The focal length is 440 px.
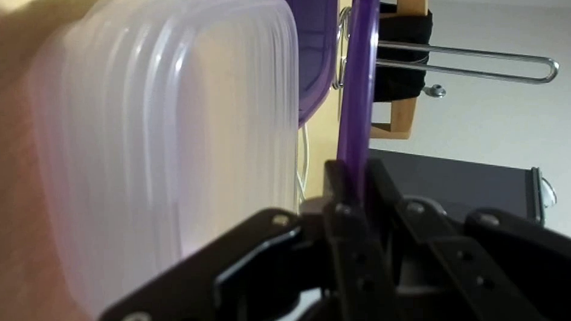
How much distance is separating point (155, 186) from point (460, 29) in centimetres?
206.1

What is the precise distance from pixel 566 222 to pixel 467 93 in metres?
0.59

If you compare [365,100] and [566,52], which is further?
[566,52]

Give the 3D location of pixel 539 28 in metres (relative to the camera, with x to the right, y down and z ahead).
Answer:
(1.091, -0.570, 1.919)

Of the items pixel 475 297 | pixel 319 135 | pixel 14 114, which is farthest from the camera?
pixel 319 135

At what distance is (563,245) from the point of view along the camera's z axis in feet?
0.37

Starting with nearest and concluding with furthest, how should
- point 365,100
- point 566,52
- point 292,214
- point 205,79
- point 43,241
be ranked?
point 292,214 < point 365,100 < point 43,241 < point 205,79 < point 566,52

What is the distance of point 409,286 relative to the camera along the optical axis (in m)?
0.12

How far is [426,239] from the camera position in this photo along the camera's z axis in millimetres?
109

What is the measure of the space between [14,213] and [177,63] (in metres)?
0.12

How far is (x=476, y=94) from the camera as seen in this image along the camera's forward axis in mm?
1614

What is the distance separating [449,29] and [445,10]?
0.609 feet

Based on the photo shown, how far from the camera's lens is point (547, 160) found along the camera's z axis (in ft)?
4.47

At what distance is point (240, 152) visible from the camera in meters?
0.31

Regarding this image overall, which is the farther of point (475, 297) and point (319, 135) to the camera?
point (319, 135)

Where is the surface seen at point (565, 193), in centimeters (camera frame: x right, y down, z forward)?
(78.2, 9.0, 127.2)

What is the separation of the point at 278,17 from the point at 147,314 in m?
0.20

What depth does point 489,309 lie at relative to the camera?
0.08m

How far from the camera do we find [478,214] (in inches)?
4.92

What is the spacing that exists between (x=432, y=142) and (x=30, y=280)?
137.5 cm

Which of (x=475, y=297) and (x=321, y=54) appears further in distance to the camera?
(x=321, y=54)

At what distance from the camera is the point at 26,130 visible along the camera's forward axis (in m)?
0.21

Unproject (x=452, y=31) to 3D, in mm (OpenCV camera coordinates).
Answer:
(737, -572, 1959)
